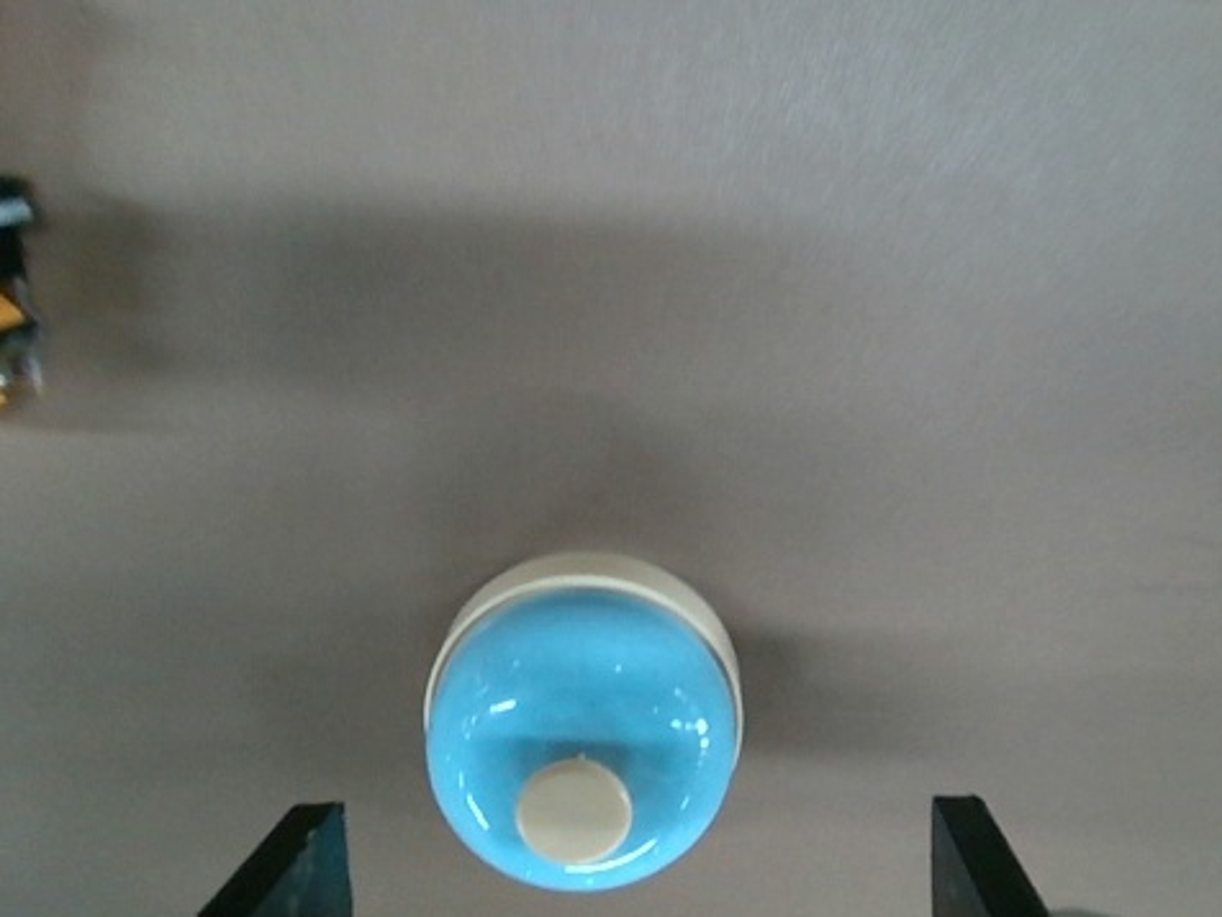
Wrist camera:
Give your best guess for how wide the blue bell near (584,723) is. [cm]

5.8cm.

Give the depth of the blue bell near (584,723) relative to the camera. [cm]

17.2cm.

